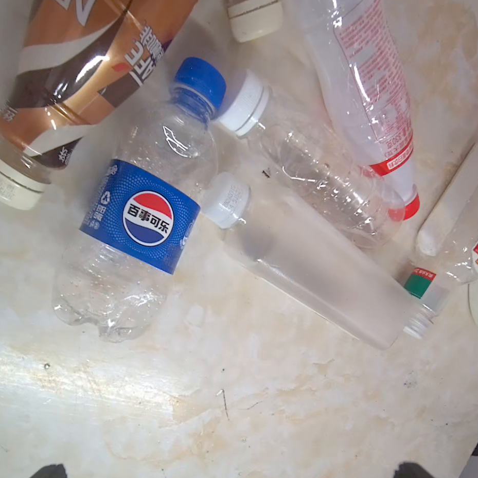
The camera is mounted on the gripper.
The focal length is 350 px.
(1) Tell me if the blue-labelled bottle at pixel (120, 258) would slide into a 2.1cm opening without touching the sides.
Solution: no
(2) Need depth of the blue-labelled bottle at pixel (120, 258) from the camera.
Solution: 18.8cm
